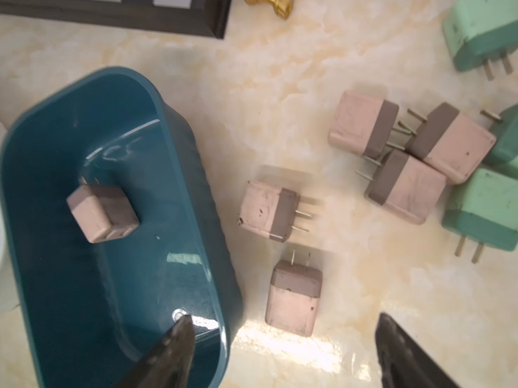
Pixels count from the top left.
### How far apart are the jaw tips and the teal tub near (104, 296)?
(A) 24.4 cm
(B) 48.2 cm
A

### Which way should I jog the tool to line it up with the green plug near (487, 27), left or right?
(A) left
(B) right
B

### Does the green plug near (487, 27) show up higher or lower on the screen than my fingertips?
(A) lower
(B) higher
B

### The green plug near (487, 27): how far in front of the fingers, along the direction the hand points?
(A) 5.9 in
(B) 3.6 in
A

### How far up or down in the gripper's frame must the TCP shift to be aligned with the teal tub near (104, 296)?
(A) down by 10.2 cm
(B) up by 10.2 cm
A

